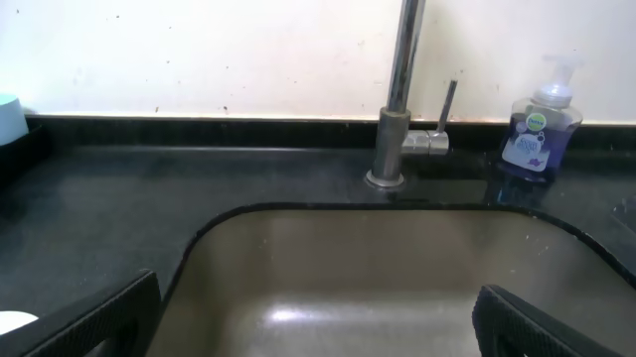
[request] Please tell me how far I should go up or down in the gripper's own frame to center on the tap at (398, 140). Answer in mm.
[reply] It's 71 mm down.
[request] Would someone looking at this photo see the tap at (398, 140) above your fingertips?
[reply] Yes.
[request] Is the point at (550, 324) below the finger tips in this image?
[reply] Yes.
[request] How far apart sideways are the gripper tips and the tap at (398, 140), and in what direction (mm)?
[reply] Close to 95 mm to the right.
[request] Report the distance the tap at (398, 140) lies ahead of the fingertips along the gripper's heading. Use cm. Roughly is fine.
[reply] Looks like 31 cm.
